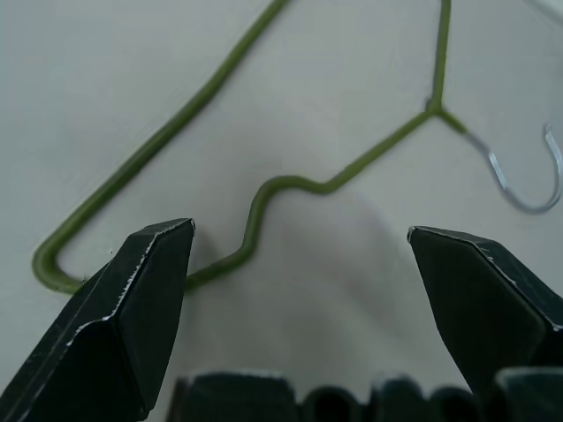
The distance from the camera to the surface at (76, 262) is 10.2 centimeters.
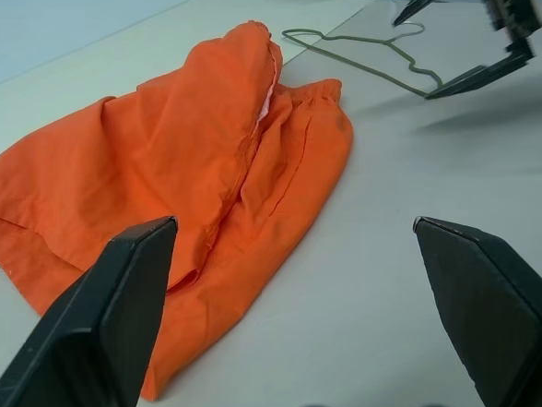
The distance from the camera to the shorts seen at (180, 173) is 31.1 centimeters.
